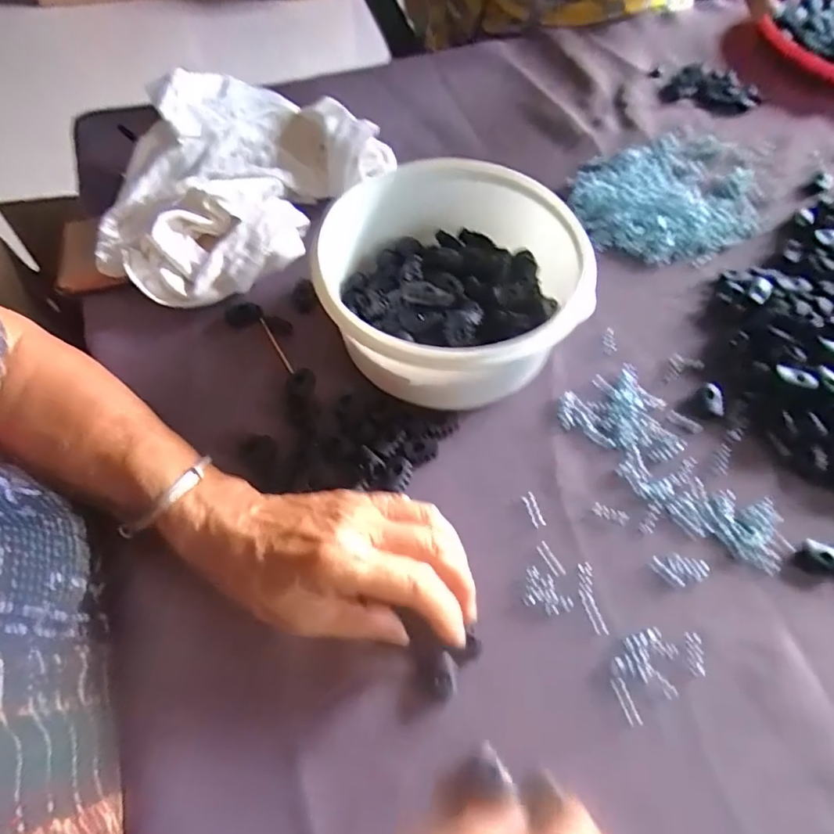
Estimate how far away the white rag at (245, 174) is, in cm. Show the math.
Edge pixels: (154, 81), (391, 170)
Real span ≈ 20.2 cm
Span in pixels = √((391 − 154)² + (170 − 81)²) = 253 px
Focal length ≈ 540 px
Depth = focal length × real span / span in pixels = 540 × 20.2 / 253 = 43.1 cm
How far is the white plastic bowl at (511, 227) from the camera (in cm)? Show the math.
Edge pixels: (310, 279), (597, 279)
Real span ≈ 18.7 cm
Span in pixels = 597 − 310 = 287 px
Depth = focal length × real span / span in pixels = 540 × 18.7 / 287 = 35.2 cm
